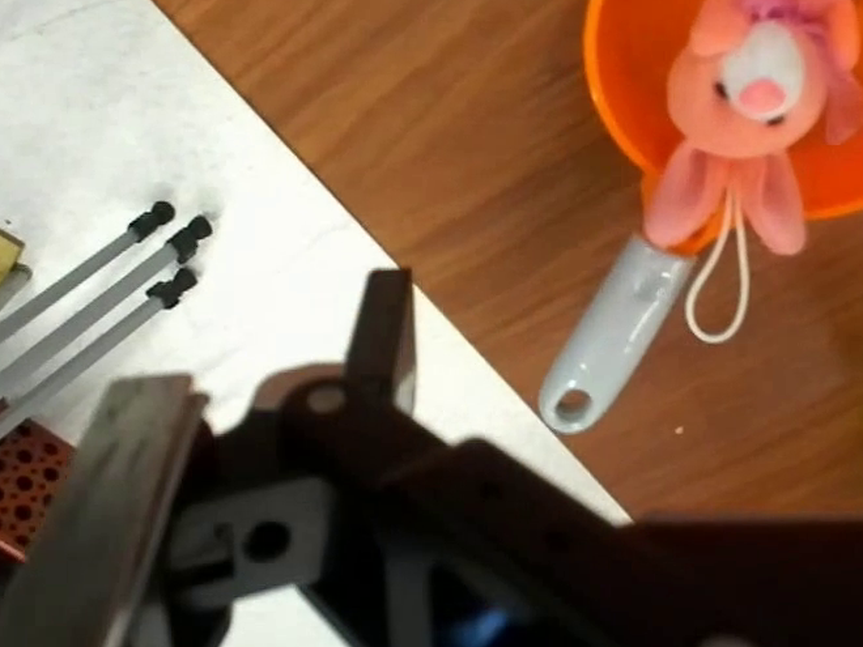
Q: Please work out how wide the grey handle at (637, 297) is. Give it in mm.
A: Approx. 20 mm
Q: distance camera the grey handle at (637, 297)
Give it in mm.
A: Approx. 252 mm
